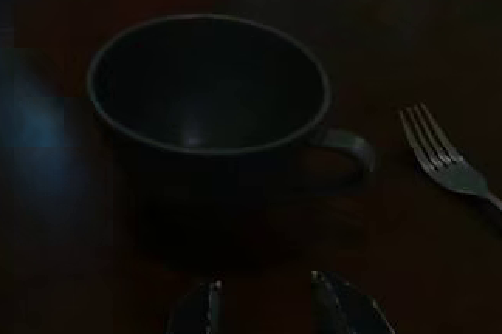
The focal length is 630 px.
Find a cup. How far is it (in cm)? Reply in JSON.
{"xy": [209, 104], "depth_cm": 29.2}
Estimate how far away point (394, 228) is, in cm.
27.5
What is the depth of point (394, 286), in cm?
25.4
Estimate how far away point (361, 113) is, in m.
0.34
